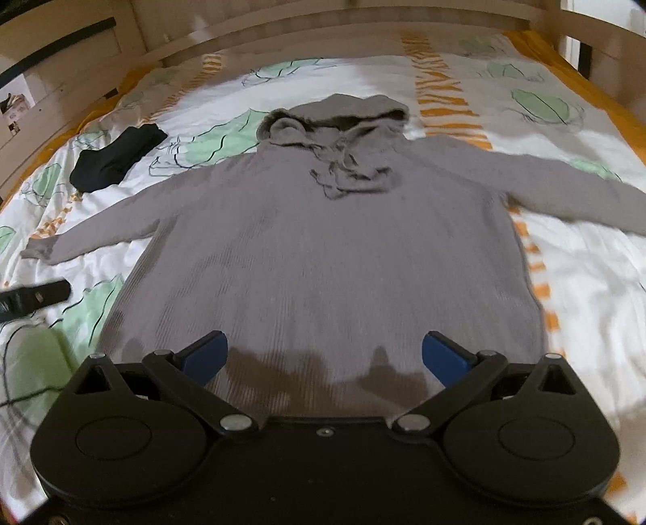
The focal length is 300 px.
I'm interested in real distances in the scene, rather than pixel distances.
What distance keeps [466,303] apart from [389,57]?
2.609ft

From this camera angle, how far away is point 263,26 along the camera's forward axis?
961mm

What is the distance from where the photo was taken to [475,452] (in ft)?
0.14

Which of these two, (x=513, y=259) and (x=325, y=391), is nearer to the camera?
(x=325, y=391)

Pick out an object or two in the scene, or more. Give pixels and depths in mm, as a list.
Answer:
- grey hoodie [323,250]: 280 mm
- patterned duvet [585,282]: 194 mm

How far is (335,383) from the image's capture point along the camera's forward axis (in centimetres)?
19.5

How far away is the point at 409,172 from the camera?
33.7cm

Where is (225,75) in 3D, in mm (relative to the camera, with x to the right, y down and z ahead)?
(-387, -723, 939)

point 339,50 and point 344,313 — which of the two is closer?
point 344,313

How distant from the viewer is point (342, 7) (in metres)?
0.85

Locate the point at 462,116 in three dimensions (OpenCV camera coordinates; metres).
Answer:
(0.228, -0.248, 0.426)

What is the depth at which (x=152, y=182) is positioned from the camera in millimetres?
471

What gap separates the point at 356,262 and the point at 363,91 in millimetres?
481

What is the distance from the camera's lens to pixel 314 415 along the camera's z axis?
18.3 cm

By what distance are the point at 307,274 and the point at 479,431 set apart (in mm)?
222

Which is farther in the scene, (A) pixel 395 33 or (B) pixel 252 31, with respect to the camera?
(B) pixel 252 31

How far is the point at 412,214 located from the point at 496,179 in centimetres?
12.1

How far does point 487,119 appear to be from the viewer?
41.2 cm
